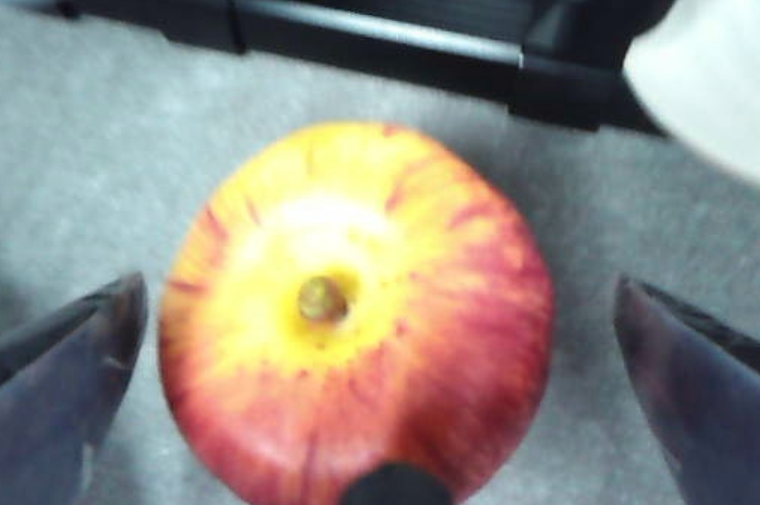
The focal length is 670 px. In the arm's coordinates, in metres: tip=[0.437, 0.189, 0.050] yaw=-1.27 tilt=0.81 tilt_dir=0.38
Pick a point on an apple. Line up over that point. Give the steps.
Apple: pixel (358, 311)
Going straight down, the gripper lands at: (383, 290)
Offset right in the image ≈ -0.001 m
Offset up in the image ≈ -0.010 m
Image right, in the arm's axes = (cos(yaw), sin(yaw)) = (cos(-1.27), sin(-1.27)) = (0.296, -0.955)
Image up, in the arm's axes = (-sin(yaw), cos(yaw)) = (0.955, 0.296)
Move = offset right × image right + offset up × image up = -0.001 × (0.296, -0.955) + (-0.010) × (0.955, 0.296) = (-0.010, -0.002) m
New position = tip + move = (0.437, 0.189) + (-0.010, -0.002) = (0.427, 0.187) m
Length of the move = √((-0.010)² + (-0.002)²) = 0.010 m
Lined up before the move (within 0.02 m)? 0.010 < 0.02, so yes
